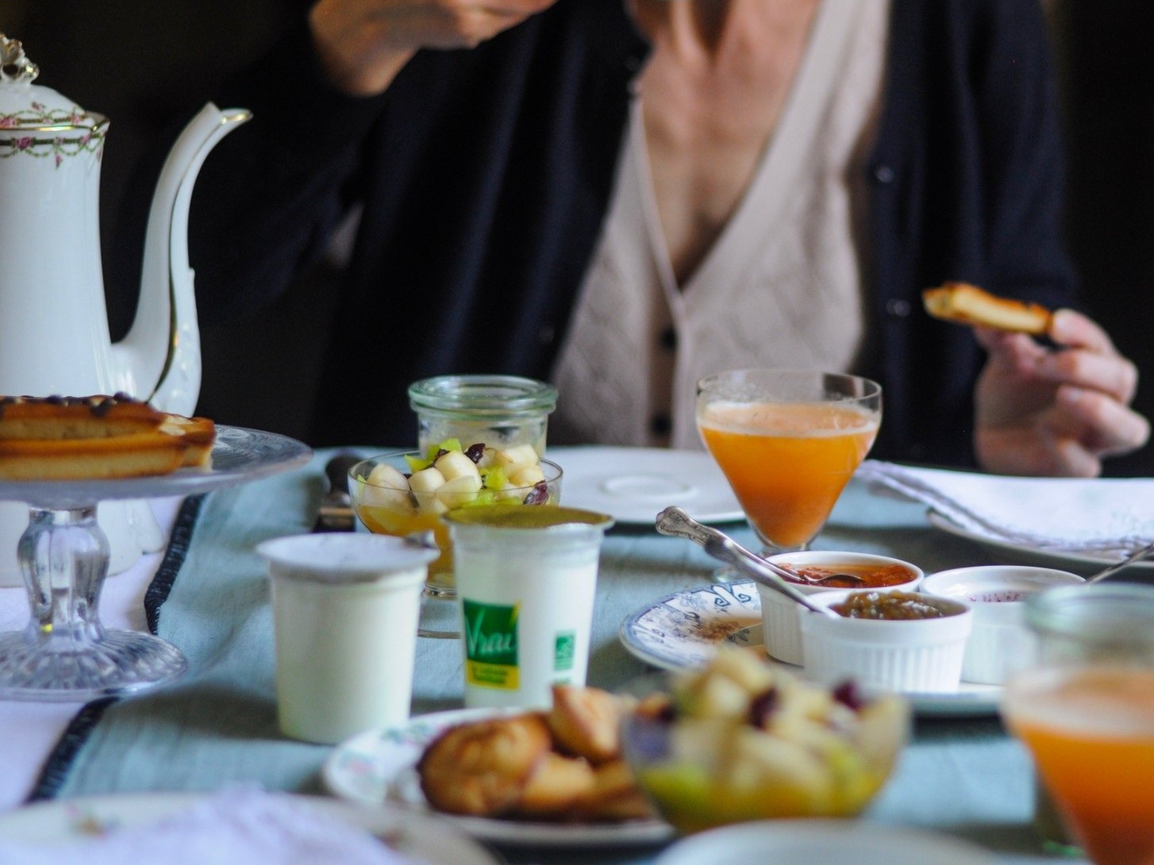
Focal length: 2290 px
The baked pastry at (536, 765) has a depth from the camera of 0.871 meters.
